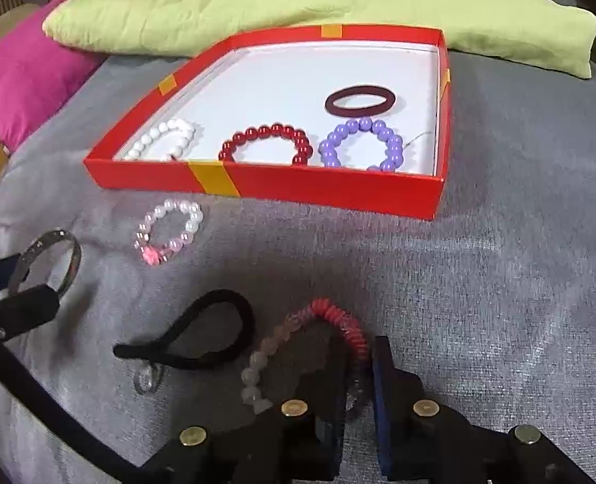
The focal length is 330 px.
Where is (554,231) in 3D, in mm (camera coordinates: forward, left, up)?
(143, -143, 8)

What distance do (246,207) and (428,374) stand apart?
5.08 inches

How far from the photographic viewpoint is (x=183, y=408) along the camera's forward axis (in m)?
0.123

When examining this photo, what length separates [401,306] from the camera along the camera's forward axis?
0.134 meters

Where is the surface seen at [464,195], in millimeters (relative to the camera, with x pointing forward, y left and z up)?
(167, -93, 28)

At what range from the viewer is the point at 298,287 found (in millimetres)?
149

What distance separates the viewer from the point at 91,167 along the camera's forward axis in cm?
22.0

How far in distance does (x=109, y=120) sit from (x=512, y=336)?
0.431 metres

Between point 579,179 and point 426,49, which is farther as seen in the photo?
point 426,49

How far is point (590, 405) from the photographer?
0.084 m

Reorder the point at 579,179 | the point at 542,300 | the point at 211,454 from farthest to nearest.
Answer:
1. the point at 579,179
2. the point at 542,300
3. the point at 211,454

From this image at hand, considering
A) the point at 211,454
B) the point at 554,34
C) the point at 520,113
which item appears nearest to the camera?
the point at 211,454

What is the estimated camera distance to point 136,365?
0.138 meters

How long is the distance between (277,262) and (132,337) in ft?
0.280

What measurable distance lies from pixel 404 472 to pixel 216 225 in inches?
6.05

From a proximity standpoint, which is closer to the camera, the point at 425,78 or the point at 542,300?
the point at 542,300

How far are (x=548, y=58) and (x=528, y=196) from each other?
0.289 metres

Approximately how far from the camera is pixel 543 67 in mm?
291

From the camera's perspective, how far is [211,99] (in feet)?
0.934

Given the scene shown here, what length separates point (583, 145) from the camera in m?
0.191

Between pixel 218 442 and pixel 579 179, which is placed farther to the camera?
pixel 579 179

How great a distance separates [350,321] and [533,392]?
0.085 metres

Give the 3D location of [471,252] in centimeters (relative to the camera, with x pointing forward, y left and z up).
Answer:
(14.4, -8.4, -0.4)
